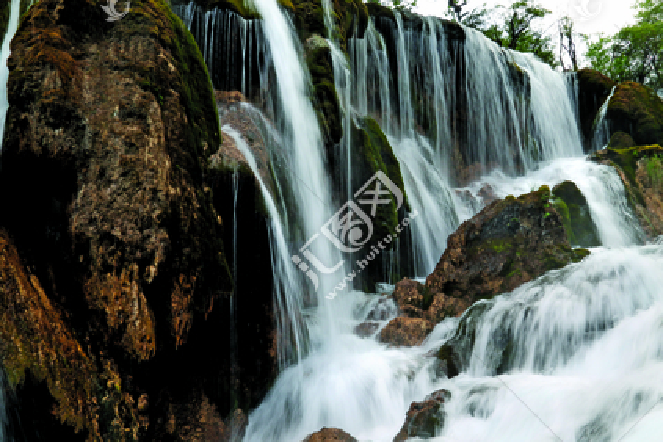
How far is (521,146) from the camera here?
15.0 metres

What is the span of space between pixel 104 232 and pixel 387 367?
11.3 ft

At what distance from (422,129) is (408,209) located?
14.6 feet

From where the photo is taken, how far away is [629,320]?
203 inches

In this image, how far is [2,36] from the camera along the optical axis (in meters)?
6.26

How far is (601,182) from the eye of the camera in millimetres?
11719

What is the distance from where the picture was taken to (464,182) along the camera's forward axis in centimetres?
1391

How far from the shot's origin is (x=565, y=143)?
622 inches

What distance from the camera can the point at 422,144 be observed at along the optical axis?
13.2 m

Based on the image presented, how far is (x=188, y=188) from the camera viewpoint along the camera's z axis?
4808mm

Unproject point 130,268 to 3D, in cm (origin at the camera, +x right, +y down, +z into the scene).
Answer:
(-161, 39, 423)

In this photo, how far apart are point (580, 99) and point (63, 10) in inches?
632

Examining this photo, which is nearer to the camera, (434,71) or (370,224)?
(370,224)

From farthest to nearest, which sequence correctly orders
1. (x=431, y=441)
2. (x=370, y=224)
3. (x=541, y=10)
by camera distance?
(x=541, y=10), (x=370, y=224), (x=431, y=441)

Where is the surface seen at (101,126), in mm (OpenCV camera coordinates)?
(-1964, -808, 4536)

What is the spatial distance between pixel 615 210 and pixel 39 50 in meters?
10.8

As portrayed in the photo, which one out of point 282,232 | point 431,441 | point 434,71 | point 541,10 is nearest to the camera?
point 431,441

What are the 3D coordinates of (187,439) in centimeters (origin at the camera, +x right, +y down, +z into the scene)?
(-135, 206, 486)

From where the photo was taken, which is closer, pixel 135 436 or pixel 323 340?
pixel 135 436

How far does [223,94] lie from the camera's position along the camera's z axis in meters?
7.80

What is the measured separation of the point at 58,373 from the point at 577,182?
37.1 feet

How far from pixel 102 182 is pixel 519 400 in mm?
4085
